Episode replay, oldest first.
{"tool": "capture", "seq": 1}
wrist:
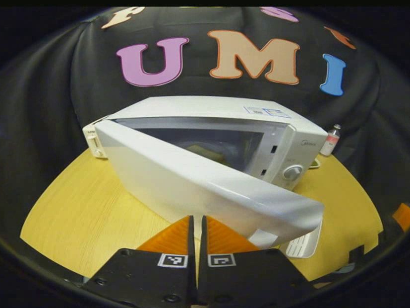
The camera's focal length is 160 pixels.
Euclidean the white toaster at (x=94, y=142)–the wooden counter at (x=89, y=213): 11.7 inches
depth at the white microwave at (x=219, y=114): 9.8 inches
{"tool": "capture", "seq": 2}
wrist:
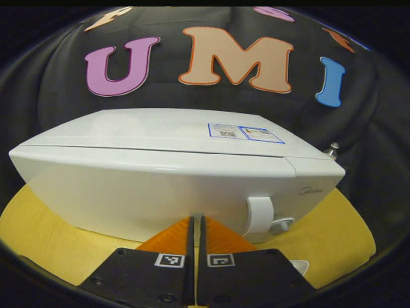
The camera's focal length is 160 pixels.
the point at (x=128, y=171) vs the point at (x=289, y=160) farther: the point at (x=289, y=160)
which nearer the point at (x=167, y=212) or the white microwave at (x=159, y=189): the white microwave at (x=159, y=189)
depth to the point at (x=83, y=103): 17.8 inches
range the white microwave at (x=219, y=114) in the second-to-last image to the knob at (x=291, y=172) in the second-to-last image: 7.3 inches
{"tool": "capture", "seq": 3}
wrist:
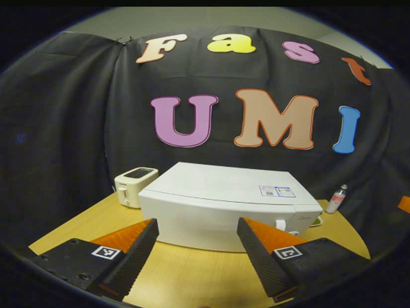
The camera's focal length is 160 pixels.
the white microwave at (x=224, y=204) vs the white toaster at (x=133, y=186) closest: the white microwave
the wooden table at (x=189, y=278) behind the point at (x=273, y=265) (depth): 7.8 inches
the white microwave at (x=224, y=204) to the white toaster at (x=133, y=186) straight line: 15.3 inches
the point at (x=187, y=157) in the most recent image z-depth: 27.6 inches
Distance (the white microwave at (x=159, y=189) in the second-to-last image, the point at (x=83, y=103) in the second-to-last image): 24.1 inches
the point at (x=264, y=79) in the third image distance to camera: 23.1 inches
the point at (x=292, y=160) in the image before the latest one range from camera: 5.0 inches
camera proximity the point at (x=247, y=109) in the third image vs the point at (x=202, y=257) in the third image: the point at (x=202, y=257) in the third image
